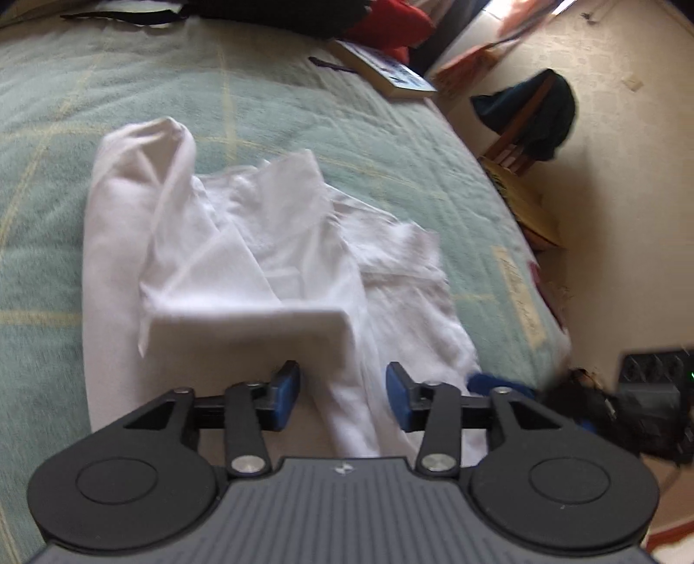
The actual distance between pixel (153, 110) and pixel (407, 403) is close to 28.8 cm.
Of the two, pixel (610, 294) and the book seen at (382, 70), the one nearest the camera is the book seen at (382, 70).
Measured from the camera, the farther of pixel (257, 206) and pixel (407, 403) is pixel (257, 206).
The distance separating pixel (608, 208) and the book seen at (382, 70) is roughly 123.4 cm.
Taking pixel (152, 503) as the reference, pixel (608, 208) is farther away by 102.4 cm.
The estimated depth of pixel (531, 312) from the camera is 43.1 cm.
Pixel (153, 110) lies at roughly 21.0 cm from the camera.
